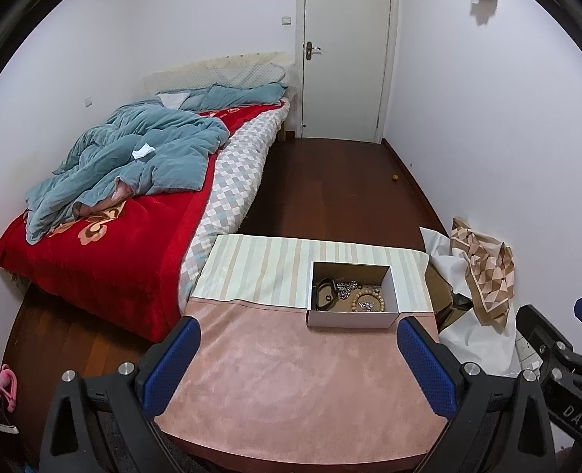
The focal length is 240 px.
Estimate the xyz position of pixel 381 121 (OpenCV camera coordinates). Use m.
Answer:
(0.950, -1.233, 2.211)

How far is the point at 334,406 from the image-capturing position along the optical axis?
1.137 feet

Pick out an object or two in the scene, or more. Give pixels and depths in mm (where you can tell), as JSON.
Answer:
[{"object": "black bangle", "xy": [326, 293]}, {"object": "bed", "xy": [112, 217], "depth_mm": 676}, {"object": "closed door", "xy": [347, 61], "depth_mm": 1792}, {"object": "patterned scarf", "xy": [483, 271], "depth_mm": 750}, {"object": "small white cardboard box", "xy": [352, 319], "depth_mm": 435}, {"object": "wooden bead bracelet", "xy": [367, 293]}]

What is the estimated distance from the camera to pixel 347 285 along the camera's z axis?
0.537m

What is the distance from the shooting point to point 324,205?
1.536m

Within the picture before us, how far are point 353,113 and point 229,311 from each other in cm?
235.4

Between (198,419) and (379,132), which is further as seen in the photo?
(379,132)

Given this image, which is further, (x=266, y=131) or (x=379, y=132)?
(x=379, y=132)

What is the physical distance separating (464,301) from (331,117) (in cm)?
212.9

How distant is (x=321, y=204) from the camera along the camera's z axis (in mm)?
1543

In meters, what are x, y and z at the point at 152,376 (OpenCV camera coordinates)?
(-0.050, 0.048, 0.063)

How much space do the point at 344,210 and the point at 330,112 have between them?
132.3 cm

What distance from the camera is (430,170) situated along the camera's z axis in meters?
1.410

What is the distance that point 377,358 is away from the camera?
41.2 centimetres

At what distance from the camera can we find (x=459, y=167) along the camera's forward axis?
106.6 cm

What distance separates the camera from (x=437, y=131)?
1.249 m

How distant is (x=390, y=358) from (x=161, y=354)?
1.519ft

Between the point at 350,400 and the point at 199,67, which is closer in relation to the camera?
the point at 350,400
